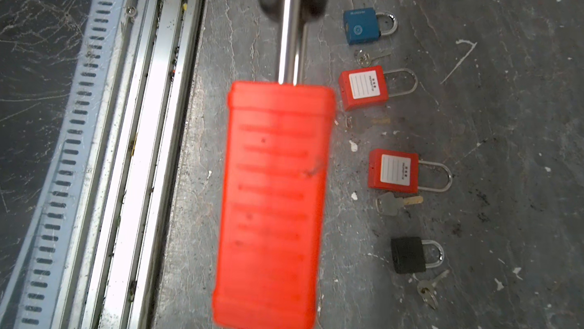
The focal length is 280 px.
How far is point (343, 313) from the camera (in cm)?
28.4
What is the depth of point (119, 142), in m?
0.314
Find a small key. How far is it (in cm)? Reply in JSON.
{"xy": [389, 203], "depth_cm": 30.1}
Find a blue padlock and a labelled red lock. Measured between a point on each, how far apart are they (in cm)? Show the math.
Blue padlock: pixel (362, 28), depth ≈ 32.4 cm
Labelled red lock: pixel (362, 83), depth ≈ 30.5 cm
Offset in the image plane ≈ 6.4 cm
Depth offset = 32.4 - 30.5 = 1.9 cm
Distance = √(offset in the image plane² + depth offset²) = √(6.4² + 1.9²) = 6.7 cm
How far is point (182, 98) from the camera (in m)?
0.330
